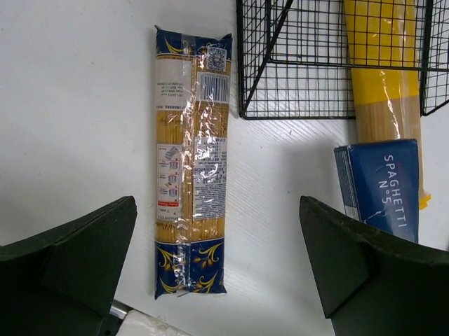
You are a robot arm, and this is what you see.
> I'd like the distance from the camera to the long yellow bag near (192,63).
26.8cm from the camera.
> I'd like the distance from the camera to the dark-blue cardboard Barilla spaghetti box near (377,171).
24.3cm from the camera.
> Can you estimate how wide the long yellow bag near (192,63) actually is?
roughly 7.1cm
